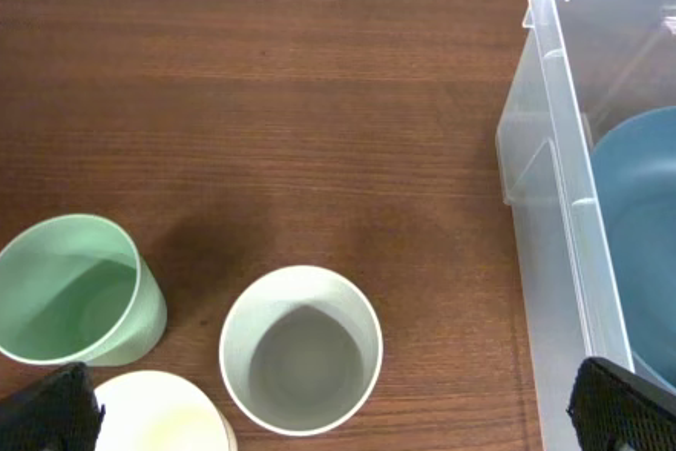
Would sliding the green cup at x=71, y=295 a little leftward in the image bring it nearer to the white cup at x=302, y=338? no
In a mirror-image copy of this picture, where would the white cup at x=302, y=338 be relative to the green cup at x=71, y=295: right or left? left
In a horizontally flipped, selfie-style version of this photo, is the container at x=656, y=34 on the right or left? left
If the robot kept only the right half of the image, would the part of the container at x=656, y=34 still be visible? yes
